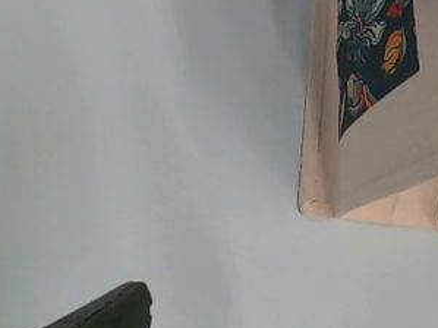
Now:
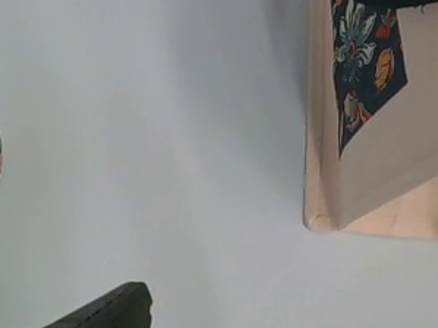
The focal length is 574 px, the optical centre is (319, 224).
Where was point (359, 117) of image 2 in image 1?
[363, 101]
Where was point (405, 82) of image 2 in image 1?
[416, 69]
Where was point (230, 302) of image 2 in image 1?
[223, 292]
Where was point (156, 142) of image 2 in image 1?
[147, 120]
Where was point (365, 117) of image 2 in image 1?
[370, 102]
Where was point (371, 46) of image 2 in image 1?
[381, 24]
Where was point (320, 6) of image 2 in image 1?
out of view
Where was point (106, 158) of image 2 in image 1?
[94, 136]
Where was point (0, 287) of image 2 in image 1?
out of view
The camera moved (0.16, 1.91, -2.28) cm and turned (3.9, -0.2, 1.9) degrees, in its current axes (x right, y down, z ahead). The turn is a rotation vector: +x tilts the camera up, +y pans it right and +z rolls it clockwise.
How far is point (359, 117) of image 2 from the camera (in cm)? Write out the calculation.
In image 1: (363, 101)
Lens distortion: small
Without the rotation = (363, 101) rotated by (-3.9, 0.2, -1.9) degrees = (361, 140)
Disparity in y = 140 - 117 = 23 px
Pixels from centre = 140 - 224 = -84 px
Depth = (focal length * move down - pixels from centre * move ahead) / disparity = (574 * 1.91 - (-84) * (-2.28)) / 23 = (1096.34 - 191.52) / 23 = 904.82 / 23 = 39.3 cm
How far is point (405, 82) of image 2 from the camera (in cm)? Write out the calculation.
In image 1: (416, 69)
Lens distortion: small
Without the rotation = (416, 69) rotated by (-3.9, 0.2, -1.9) degrees = (412, 107)
Disparity in y = 107 - 82 = 25 px
Pixels from centre = 107 - 224 = -117 px
Depth = (focal length * move down - pixels from centre * move ahead) / disparity = (574 * 1.91 - (-117) * (-2.28)) / 25 = (1096.34 - 266.76) / 25 = 829.58 / 25 = 33.2 cm
